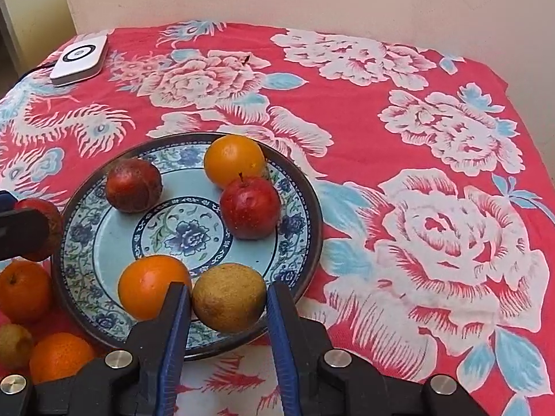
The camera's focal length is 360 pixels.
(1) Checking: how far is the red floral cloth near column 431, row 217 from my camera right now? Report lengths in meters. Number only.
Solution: 0.189
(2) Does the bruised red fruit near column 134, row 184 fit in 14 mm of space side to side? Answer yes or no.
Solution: No.
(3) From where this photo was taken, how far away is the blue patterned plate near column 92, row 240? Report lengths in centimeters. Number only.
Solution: 19.6
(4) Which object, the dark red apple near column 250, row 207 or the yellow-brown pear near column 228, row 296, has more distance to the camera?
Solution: dark red apple
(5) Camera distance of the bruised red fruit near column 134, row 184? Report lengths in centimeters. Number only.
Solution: 19.0
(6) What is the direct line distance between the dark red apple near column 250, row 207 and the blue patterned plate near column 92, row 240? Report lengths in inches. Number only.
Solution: 3.8
